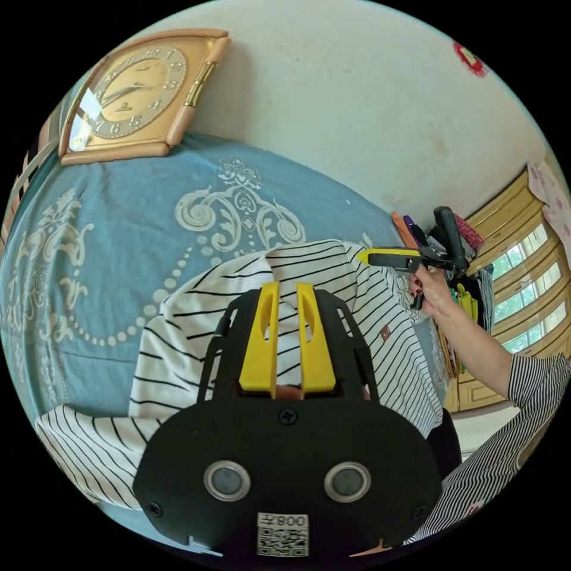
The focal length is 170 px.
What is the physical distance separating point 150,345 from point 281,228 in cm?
40.1

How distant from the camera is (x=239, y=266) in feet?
1.038

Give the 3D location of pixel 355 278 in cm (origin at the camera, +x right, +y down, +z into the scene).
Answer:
(21.3, -3.9, 49.4)

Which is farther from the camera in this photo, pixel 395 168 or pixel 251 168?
pixel 395 168

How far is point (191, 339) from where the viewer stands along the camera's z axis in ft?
0.720

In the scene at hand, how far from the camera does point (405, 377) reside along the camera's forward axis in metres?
0.437

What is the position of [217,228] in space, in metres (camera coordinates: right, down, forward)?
(-0.157, -0.138, 0.338)

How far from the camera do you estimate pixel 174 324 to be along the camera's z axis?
8.36 inches

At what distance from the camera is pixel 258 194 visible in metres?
0.449

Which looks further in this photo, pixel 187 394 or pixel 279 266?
pixel 279 266

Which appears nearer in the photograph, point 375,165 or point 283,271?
point 283,271

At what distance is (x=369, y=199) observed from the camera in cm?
99.3

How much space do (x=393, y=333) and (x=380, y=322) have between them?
79 millimetres

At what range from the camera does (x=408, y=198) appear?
3.204ft

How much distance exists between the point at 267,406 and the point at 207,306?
243mm

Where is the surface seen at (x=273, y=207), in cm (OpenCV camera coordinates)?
(-4.2, -24.6, 45.8)

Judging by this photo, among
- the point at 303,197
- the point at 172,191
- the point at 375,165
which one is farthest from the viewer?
the point at 375,165

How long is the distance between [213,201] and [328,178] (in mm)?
694

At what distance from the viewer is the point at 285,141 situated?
59.0cm

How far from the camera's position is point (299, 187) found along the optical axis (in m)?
0.577

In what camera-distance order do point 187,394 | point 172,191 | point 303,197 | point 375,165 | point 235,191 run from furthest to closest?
1. point 375,165
2. point 303,197
3. point 235,191
4. point 172,191
5. point 187,394

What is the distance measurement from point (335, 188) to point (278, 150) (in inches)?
13.56

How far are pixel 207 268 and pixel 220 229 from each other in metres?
0.105
